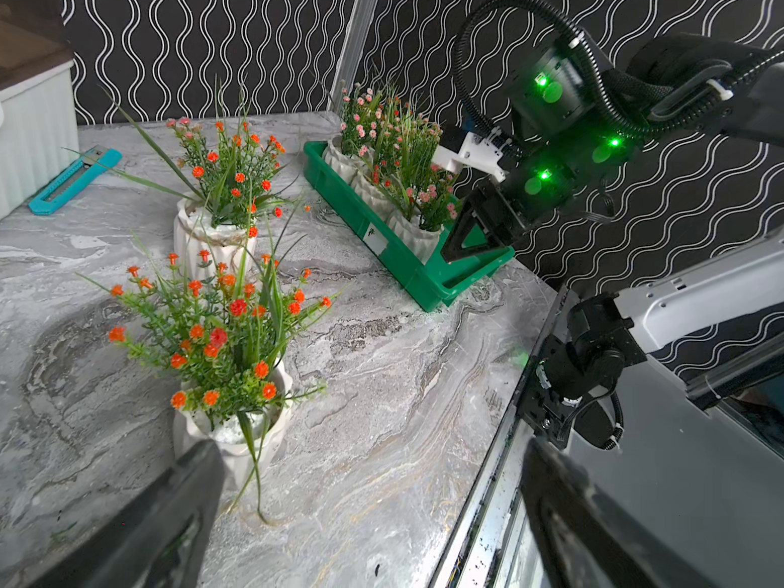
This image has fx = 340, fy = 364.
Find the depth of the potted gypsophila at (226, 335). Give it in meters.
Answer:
0.179 meters
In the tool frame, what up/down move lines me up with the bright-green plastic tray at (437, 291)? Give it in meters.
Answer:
0.165 meters down
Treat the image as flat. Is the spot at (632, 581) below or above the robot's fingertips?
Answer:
below
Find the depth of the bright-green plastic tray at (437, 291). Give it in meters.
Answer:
0.502 meters
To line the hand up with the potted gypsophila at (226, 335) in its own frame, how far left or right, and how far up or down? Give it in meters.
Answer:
0.078 meters left, then 0.021 meters down
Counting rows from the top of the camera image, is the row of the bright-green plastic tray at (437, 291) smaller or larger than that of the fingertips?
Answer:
smaller
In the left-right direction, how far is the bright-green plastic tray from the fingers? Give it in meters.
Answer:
0.094 meters right
